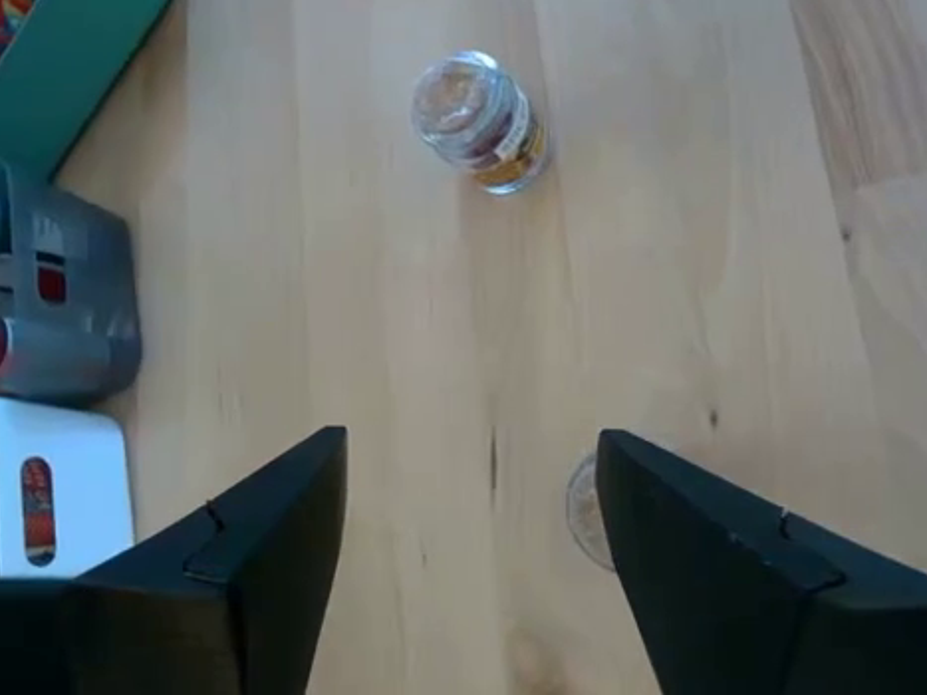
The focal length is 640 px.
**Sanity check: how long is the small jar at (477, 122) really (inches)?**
It measures roughly 2.5 inches.

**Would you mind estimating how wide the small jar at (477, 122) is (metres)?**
About 0.038 metres, judging by the image.

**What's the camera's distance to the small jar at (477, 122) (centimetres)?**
23.8 centimetres, roughly.

